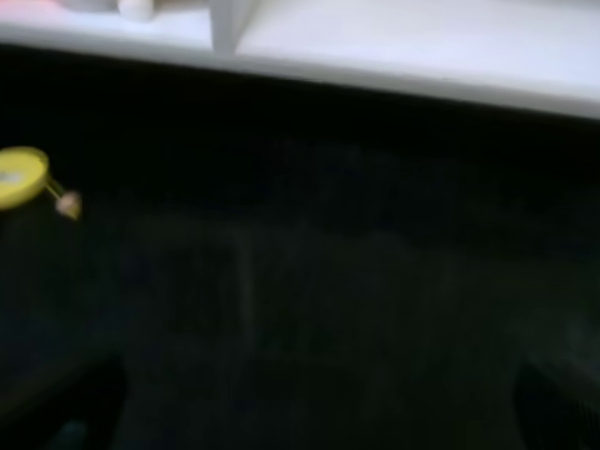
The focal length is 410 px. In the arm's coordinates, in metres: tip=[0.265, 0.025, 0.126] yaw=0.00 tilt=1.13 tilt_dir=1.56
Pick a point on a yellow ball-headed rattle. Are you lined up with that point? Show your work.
Yellow ball-headed rattle: pixel (4, 179)
Where the gripper would land if it went straight down: (312, 437)
Error right in the picture ~ -0.209 m
Error up in the picture ~ 0.147 m
Picture right, in the arm's axes = (cos(yaw), sin(yaw)) = (cos(0.00), sin(0.00)) = (1.000, 0.000)
Picture up, in the arm's axes = (-sin(yaw), cos(yaw)) = (0.000, 1.000)
Move = error right * picture right + error up * picture up = -0.209 * (1.000, 0.000) + 0.147 * (0.000, 1.000) = (-0.209, 0.147) m
Target = tip + move = (0.265, 0.025) + (-0.209, 0.147) = (0.056, 0.172) m
Length of the move = sqrt((-0.209)**2 + 0.147**2) = 0.256 m
Lined up (within 0.02 m)? 0.256 >= 0.02, so no
